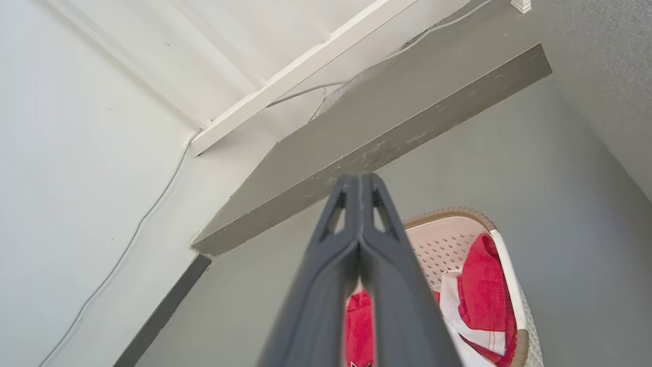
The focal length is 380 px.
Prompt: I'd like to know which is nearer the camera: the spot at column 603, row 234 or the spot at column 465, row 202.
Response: The spot at column 603, row 234.

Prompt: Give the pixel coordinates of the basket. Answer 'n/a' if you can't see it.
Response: column 523, row 356

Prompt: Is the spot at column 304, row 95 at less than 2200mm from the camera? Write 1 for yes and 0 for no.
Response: 1

